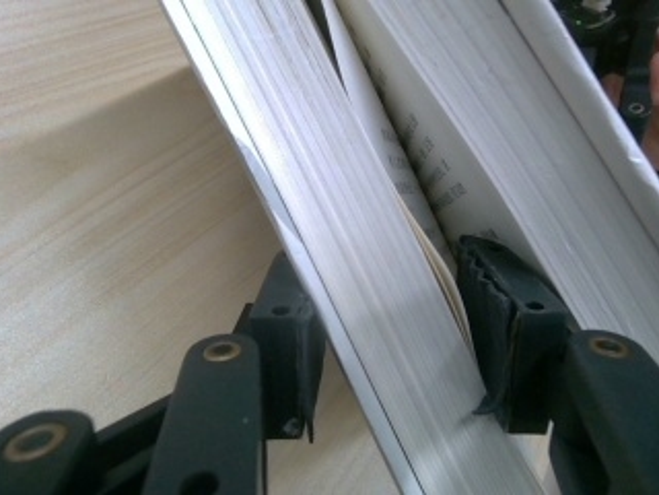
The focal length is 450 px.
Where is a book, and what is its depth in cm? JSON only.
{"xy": [536, 176], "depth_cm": 9.2}
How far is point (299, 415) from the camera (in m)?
0.078
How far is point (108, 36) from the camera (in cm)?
19.9
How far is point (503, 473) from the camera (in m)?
0.087
